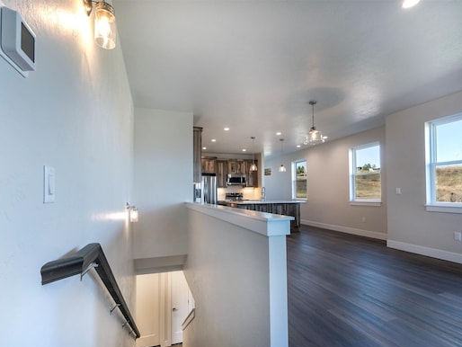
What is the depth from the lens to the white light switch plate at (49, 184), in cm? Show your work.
Edge pixels: (49, 166), (49, 203)
True size across the line of sight: about 12.2 cm
Size in pixels = 203 - 166 = 37 px
Focal length: about 230 px
Depth = focal length * true size / size in pixels = 230 * 12.2 / 37 = 75.8 cm
